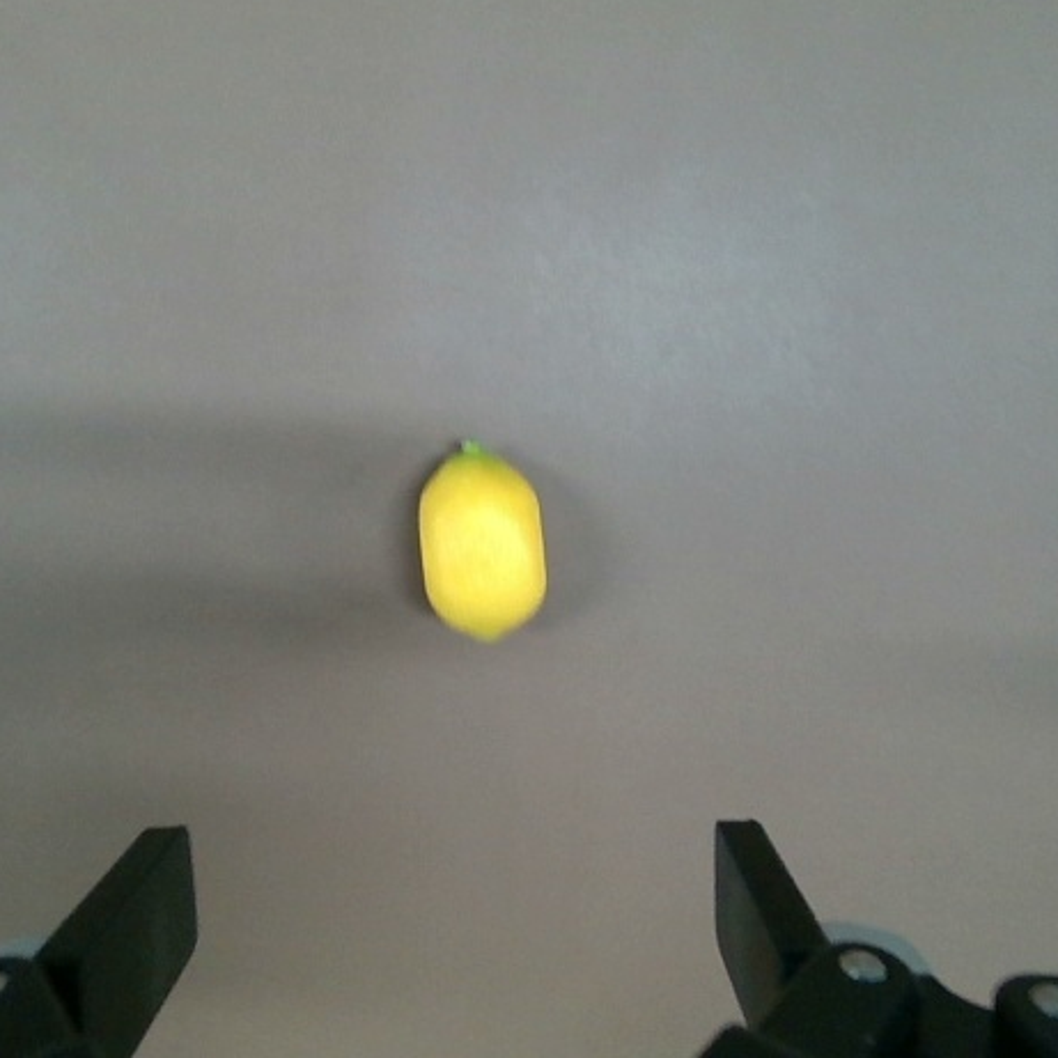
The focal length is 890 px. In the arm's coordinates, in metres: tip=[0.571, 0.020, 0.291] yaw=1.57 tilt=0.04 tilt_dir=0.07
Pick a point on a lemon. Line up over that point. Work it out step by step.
Lemon: at (480, 535)
Spot straight below the gripper: (483, 567)
Error right in the picture: about -0.001 m
Error up in the picture: about 0.014 m
Picture right, in the arm's axes = (cos(yaw), sin(yaw)) = (cos(1.57), sin(1.57)) = (0.001, 1.000)
Picture up, in the arm's axes = (-sin(yaw), cos(yaw)) = (-1.000, 0.001)
Move = error right * picture right + error up * picture up = -0.001 * (0.001, 1.000) + 0.014 * (-1.000, 0.001) = (-0.014, -0.001) m
Target = tip + move = (0.571, 0.020) + (-0.014, -0.001) = (0.557, 0.019) m
Length of the move = sqrt((-0.014)^2 + (-0.001)^2) = 0.014 m
Lined up to begin with (within 0.02 m)? 0.014 < 0.02, so yes
